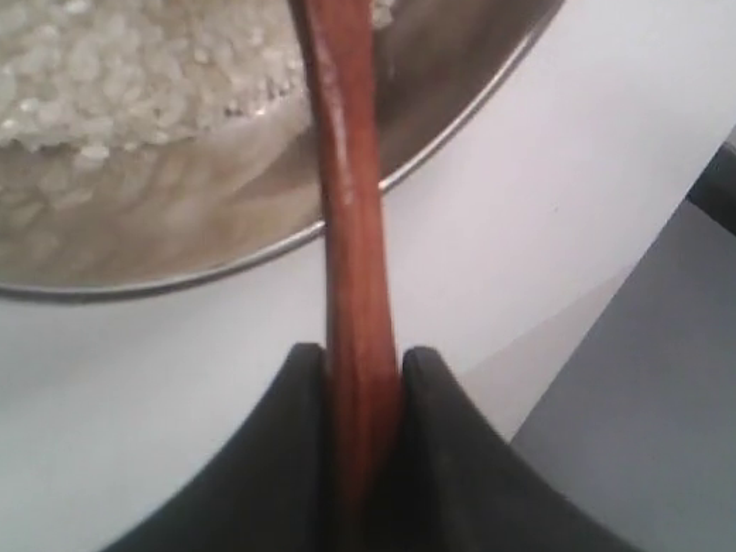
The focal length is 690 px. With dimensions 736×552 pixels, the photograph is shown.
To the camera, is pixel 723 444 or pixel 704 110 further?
pixel 723 444

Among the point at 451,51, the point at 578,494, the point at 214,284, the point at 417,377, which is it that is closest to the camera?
the point at 417,377

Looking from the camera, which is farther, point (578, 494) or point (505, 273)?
point (578, 494)

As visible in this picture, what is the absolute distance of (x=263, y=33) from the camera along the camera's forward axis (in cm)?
12.5

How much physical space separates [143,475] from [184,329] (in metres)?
0.093

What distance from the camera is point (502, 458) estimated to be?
0.085 metres

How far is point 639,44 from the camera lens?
34.2cm

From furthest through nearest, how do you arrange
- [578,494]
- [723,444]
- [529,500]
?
[578,494], [723,444], [529,500]

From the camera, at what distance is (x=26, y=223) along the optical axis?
4.02 inches

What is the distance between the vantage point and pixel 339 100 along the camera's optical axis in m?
0.101

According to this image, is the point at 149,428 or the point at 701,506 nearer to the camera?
the point at 149,428

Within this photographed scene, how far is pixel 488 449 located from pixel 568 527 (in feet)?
0.056

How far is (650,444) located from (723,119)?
65.8 centimetres

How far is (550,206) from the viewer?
1.353 feet

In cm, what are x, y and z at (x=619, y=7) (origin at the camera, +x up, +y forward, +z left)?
(11.8, 30.4, -11.1)

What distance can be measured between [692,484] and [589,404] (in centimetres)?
17.5

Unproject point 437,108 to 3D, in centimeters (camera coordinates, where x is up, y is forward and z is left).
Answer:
(3.4, 14.1, -1.4)

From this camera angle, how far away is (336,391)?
105mm

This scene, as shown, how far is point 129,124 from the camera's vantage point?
11.8cm

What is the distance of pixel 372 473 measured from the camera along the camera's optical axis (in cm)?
10.6

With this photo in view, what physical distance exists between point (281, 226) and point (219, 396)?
191 mm

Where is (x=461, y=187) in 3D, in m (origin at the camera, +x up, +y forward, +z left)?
(0.041, 0.320, -0.043)

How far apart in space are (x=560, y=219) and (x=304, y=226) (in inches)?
13.23
